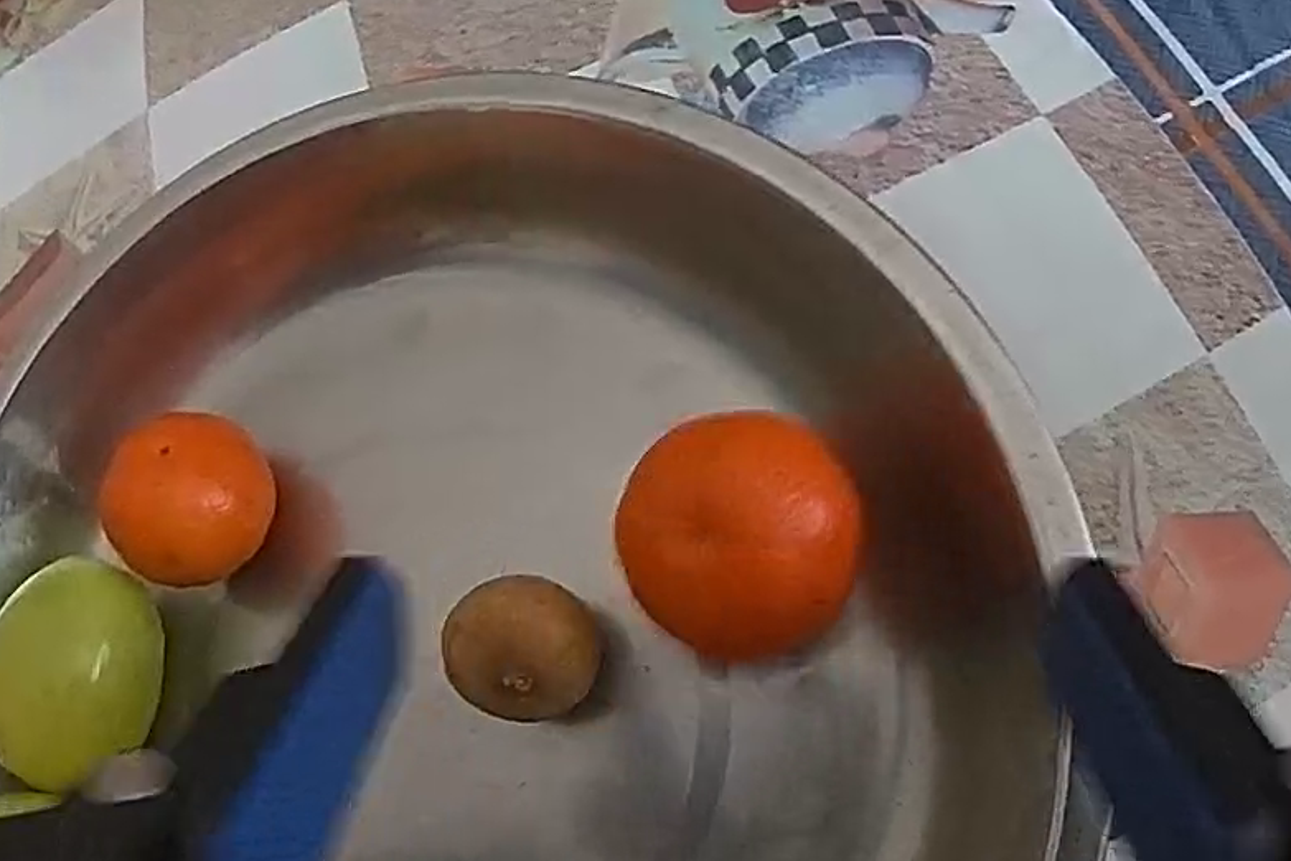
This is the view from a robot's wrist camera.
Were the small tan fruit at (523, 650) swapped with the orange at (742, 530), would the small tan fruit at (523, 650) move toward the right side of the frame?
yes
Would a robot that believes the small tan fruit at (523, 650) is further left than the orange at (742, 530) in this view be mistaken?
no
